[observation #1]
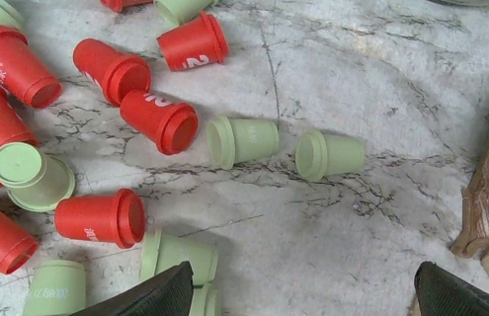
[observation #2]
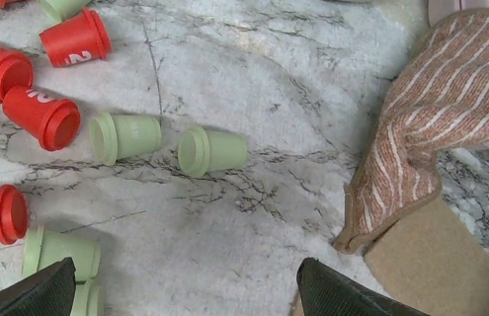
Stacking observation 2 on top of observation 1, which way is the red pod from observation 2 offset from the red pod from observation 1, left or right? left
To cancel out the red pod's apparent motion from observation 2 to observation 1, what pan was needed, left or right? right
